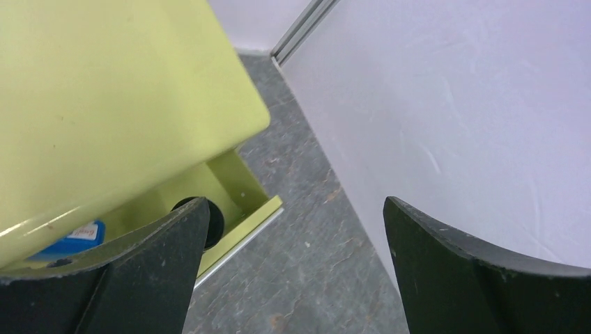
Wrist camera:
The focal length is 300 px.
How far into the scene is pixel x=193, y=245, counting from the camera, in metres? Answer in a sentence. -> Pixel x=193, y=245 is at a depth of 0.126 m.
Distance of pixel x=75, y=260 from the lens, in metres? Answer in a sentence. -> The depth of pixel x=75, y=260 is 0.079 m.
Work out how far pixel x=536, y=144 is from the camera's viewpoint. [metres] Answer in a sentence. -> Pixel x=536, y=144 is at a depth of 0.404 m.
From the camera's point of view, which is nearer: pixel x=410, y=260 or pixel x=40, y=129? Answer in a sentence. -> Between pixel x=410, y=260 and pixel x=40, y=129, the lens is nearest to pixel x=410, y=260.
which is deeper pixel x=36, y=148 or pixel x=107, y=140
Answer in a sentence. -> Measured from the camera, the farther of pixel x=36, y=148 and pixel x=107, y=140 is pixel x=107, y=140.
